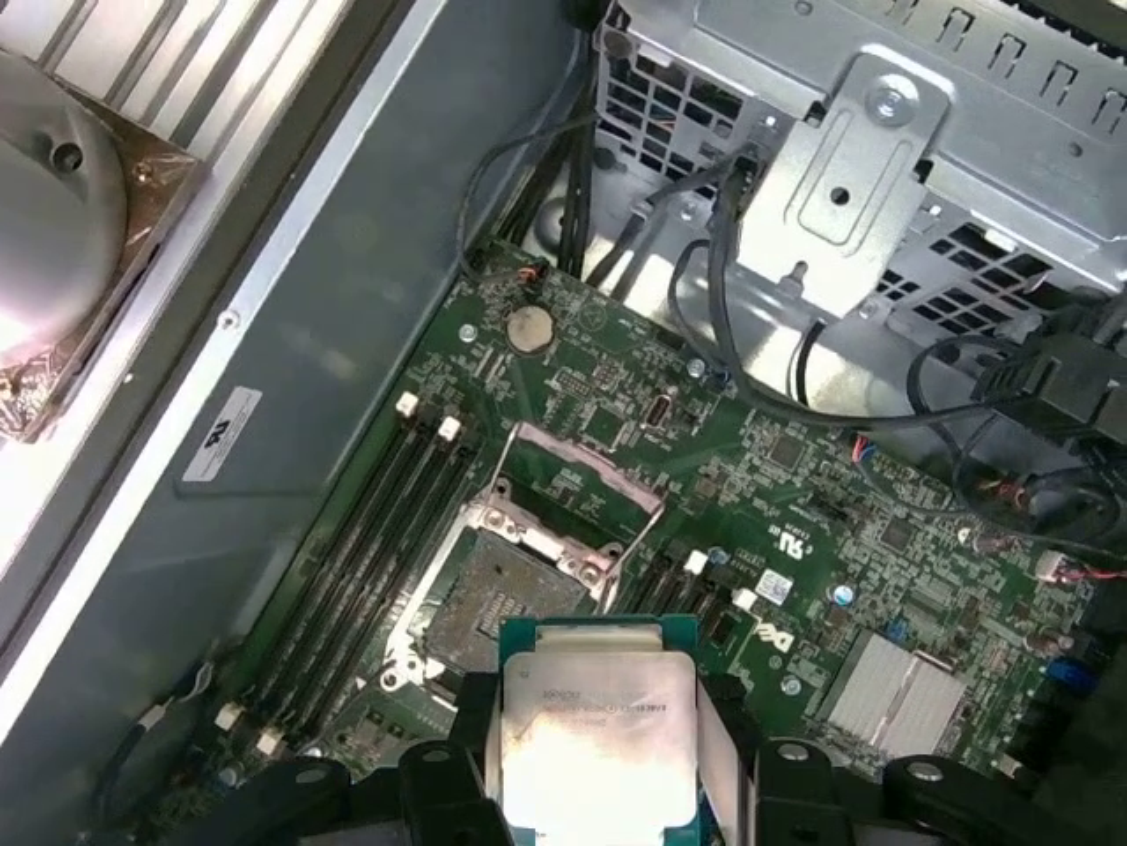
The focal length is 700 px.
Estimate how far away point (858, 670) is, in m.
0.284
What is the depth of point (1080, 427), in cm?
23.0
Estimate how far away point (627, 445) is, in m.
0.303
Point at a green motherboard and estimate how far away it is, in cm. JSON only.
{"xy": [541, 397], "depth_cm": 30.5}
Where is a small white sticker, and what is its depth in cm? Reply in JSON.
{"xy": [233, 418], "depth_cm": 19.5}
